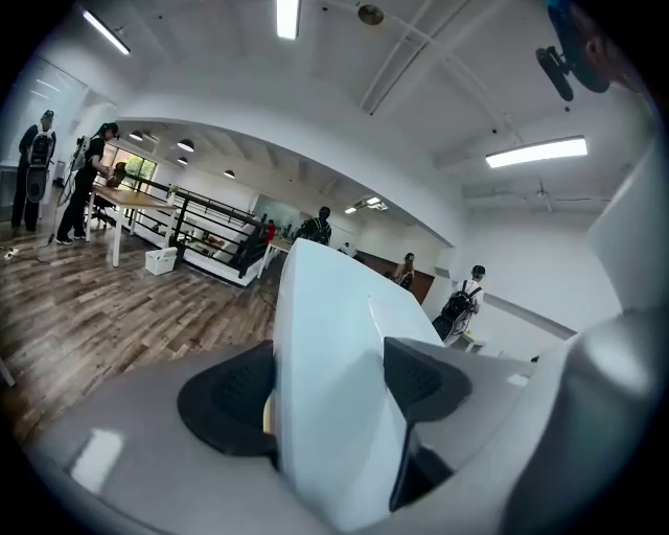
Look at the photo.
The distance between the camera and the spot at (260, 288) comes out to 8.2ft.
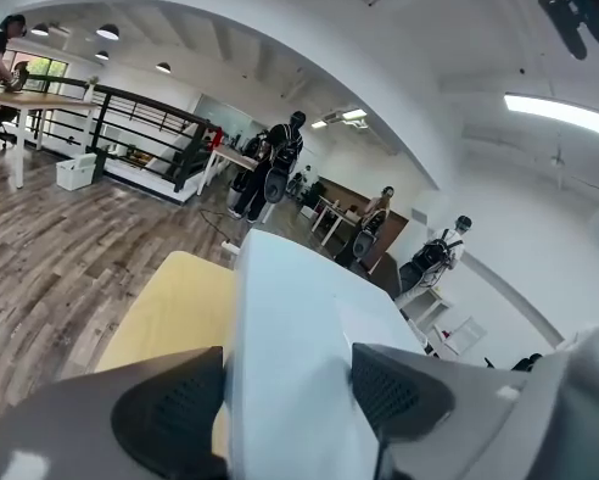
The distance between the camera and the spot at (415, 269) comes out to 7.0ft.
